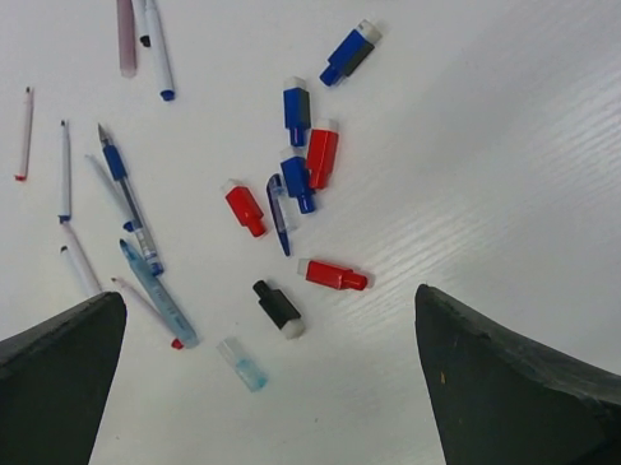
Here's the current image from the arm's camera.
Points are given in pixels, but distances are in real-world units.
pixel x=21, y=257 to pixel x=101, y=85 dist ... 0.19 meters
the pen caps seen at x=309, y=158 depth (from camera) ... 0.29 meters
the table seen at x=538, y=120 camera range ... 0.24 meters
pixel x=4, y=298 distance to camera ... 0.48 meters
pixel x=21, y=257 to pixel x=602, y=4 depth separation ... 0.23 meters
pixel x=534, y=270 depth value ... 0.24 meters
